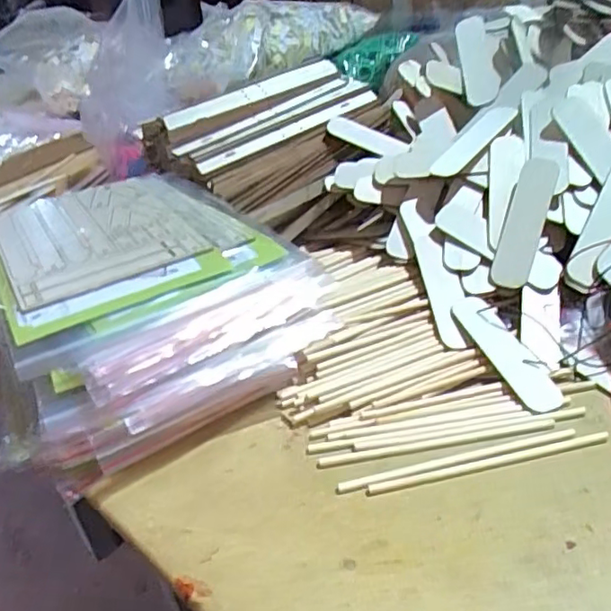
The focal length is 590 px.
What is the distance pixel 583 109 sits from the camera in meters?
0.494

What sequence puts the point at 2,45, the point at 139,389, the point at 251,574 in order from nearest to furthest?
the point at 251,574, the point at 139,389, the point at 2,45

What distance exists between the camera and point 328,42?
33.23 inches

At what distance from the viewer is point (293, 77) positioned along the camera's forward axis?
2.119 feet

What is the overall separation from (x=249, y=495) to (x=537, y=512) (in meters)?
0.164

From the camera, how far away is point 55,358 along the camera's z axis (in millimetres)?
337

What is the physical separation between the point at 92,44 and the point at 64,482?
0.865 meters

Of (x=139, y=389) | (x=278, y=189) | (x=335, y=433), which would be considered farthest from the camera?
(x=278, y=189)

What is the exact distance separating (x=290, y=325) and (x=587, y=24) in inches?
15.62

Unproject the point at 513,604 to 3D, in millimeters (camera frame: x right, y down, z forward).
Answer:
(101, 144, 285)

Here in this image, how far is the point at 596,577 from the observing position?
0.958 ft

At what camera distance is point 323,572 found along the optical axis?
30.7cm

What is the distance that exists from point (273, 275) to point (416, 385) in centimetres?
12.4

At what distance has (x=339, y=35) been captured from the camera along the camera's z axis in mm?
875

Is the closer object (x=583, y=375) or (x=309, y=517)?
(x=309, y=517)

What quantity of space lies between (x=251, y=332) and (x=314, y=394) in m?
0.063

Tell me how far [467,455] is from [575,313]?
0.155 metres

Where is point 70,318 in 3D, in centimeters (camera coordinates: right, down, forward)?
(-14.4, 0.8, 36.1)

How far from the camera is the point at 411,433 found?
377 mm

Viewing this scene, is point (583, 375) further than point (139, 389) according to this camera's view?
Yes

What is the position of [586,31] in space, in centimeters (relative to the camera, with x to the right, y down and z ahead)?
(25.5, -24.8, 53.5)

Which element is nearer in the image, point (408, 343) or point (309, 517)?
point (309, 517)

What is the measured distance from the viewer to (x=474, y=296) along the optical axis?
1.464 ft
